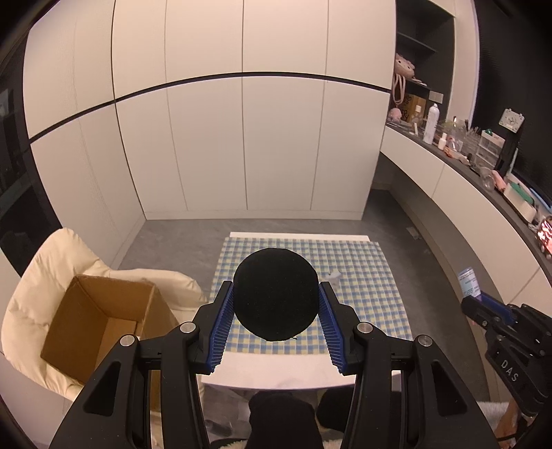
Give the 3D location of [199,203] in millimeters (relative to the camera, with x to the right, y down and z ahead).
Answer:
(-557, -232, 1510)

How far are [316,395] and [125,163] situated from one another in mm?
1830

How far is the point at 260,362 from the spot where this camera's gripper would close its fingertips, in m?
0.422

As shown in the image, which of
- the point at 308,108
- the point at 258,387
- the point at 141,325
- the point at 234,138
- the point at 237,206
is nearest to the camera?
the point at 258,387

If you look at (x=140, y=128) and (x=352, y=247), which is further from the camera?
(x=140, y=128)

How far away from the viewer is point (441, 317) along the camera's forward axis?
94.2 centimetres

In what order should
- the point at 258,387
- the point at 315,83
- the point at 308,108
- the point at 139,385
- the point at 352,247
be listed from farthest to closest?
the point at 308,108
the point at 315,83
the point at 352,247
the point at 258,387
the point at 139,385

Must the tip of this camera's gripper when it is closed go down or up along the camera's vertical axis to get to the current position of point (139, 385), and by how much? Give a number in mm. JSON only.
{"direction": "down", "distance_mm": 18}

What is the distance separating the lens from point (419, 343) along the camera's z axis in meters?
0.062

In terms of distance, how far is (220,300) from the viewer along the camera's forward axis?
0.331ft

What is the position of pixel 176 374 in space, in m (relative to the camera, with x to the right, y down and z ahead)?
(-0.031, 0.044, 0.052)

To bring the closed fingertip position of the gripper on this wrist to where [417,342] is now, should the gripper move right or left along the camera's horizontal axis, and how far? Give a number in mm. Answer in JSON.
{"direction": "right", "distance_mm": 57}

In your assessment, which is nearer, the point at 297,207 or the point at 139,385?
the point at 139,385

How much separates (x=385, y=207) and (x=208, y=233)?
5.149 feet

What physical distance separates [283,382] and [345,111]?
1.345 m

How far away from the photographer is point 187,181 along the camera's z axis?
138.7 centimetres

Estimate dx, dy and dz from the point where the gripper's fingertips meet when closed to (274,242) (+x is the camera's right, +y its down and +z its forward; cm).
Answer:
(0.1, -0.7, 64.1)

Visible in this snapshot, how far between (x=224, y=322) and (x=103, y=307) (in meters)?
0.659

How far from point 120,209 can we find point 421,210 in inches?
94.57

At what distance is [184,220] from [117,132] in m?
0.885

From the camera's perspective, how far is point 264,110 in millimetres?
1094

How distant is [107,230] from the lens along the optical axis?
3.576ft

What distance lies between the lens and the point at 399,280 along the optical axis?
3.874ft

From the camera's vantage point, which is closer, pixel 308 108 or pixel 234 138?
pixel 308 108

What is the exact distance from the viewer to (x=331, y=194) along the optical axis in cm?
148.4

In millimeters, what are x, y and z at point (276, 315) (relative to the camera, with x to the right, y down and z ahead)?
(1, 45, 113)

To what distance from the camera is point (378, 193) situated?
200.3 cm
